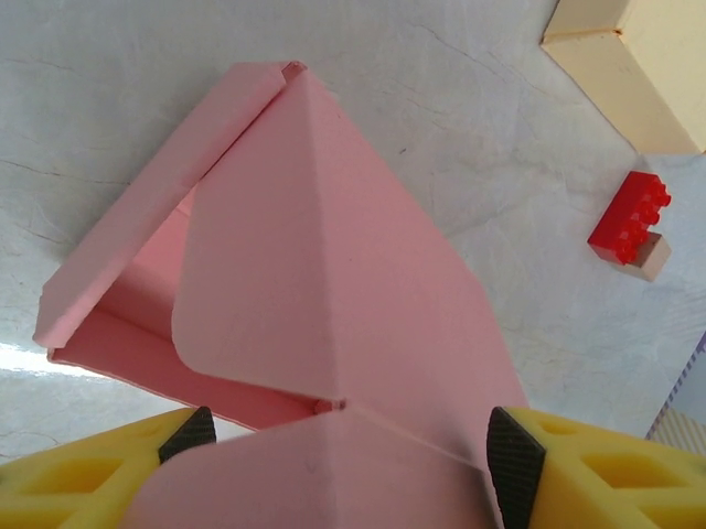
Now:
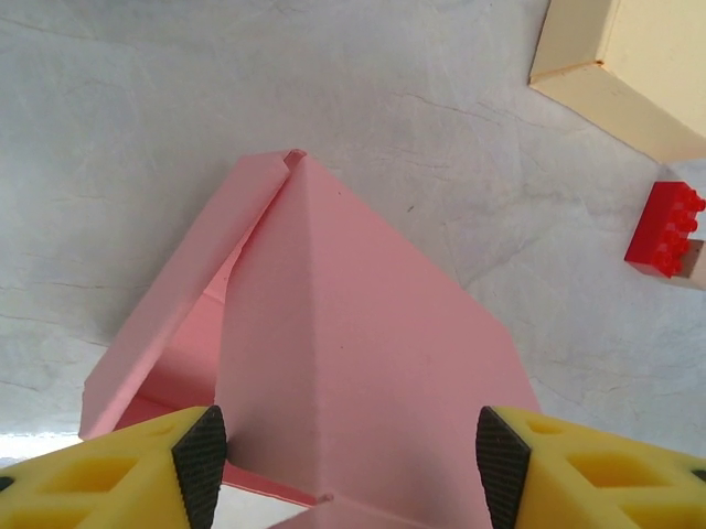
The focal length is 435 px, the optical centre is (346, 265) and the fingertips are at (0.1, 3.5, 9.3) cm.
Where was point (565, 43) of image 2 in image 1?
[587, 5]
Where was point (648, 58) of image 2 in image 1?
[661, 39]
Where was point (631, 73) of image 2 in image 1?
[643, 50]
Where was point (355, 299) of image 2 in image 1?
[358, 223]
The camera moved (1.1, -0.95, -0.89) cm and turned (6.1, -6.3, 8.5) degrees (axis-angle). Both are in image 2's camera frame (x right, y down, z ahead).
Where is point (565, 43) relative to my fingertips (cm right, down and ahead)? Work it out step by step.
Match in image 1: (587, 5)
Lens distortion: small
With the camera's turn undone = (587, 5) rotated by (-6.1, 6.3, -8.5) degrees = (597, 15)
Shift in x = 597 − 565 = 32 px
Pixels from centre = 597 − 346 = 251 px
Depth = (focal length × move right − pixels from centre × move ahead) / shift = (435 × 1.1 − 251 × (-0.89)) / 32 = (478.5 − (-223.39)) / 32 = 701.89 / 32 = 21.9 cm
Right of the camera ≈ 11.2 cm
Down from the camera ≈ -11.4 cm
From the fingertips = (right, down, depth) − fingertips = (11.2, -11.4, 21.9) − (0.1, 3.5, 9.3) = (11.1, -14.9, 12.6) cm
Between the fingers? no
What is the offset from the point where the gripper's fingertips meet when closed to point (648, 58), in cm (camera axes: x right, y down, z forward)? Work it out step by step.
Match in image 1: (661, 39)
Lens distortion: small
With the camera's turn undone = (661, 39) rotated by (-6.1, 6.3, -8.5) degrees = (683, 31)
Shift in x = 683 − 648 = 35 px
Pixels from centre = 683 − 346 = 337 px
Depth = (focal length × move right − pixels from centre × move ahead) / shift = (435 × 1.1 − 337 × (-0.89)) / 35 = (478.5 − (-299.93)) / 35 = 778.43 / 35 = 22.2 cm
Right of the camera ≈ 15.6 cm
Down from the camera ≈ -10.8 cm
From the fingertips = (right, down, depth) − fingertips = (15.6, -10.8, 22.2) − (0.1, 3.5, 9.3) = (15.5, -14.3, 12.9) cm
Between the fingers? no
